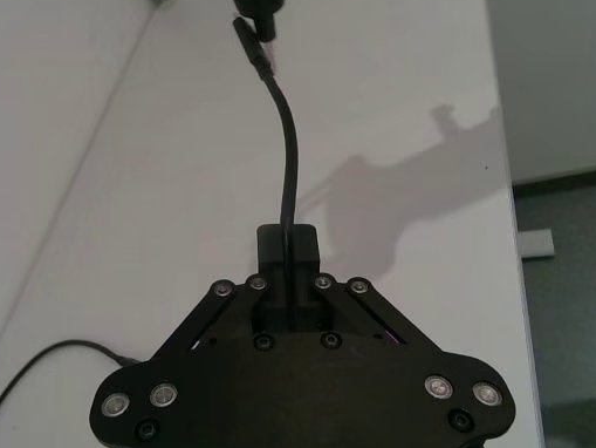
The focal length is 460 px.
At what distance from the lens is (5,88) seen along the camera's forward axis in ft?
1.990

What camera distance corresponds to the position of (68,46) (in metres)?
0.743

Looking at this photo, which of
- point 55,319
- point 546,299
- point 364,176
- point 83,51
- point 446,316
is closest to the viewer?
point 446,316

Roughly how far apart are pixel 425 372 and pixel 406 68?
36.2 cm

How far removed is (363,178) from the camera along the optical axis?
366mm

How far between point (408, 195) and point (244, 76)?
32.9cm

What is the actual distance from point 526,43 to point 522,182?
0.357m

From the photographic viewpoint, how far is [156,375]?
102mm

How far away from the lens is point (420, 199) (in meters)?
0.328

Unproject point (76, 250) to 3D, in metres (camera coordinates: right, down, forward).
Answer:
(-0.264, 0.031, 0.535)

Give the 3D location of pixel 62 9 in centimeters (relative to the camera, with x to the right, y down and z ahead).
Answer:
(-40.2, -36.5, 74.8)

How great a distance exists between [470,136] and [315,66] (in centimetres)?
21.4

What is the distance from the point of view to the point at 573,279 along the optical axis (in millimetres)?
970

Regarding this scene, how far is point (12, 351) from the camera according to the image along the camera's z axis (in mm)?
476

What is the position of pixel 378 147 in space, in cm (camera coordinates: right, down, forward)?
(6.5, -6.3, 37.8)

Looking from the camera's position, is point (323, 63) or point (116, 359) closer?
point (116, 359)

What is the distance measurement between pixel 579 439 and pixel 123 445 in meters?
0.938

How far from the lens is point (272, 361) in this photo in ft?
0.353

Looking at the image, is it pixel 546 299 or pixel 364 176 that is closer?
pixel 364 176

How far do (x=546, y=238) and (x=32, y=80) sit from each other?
3.436 feet

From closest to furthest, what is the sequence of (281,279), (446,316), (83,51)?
(281,279)
(446,316)
(83,51)

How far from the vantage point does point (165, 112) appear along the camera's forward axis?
631mm

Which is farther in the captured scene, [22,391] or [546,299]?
[546,299]
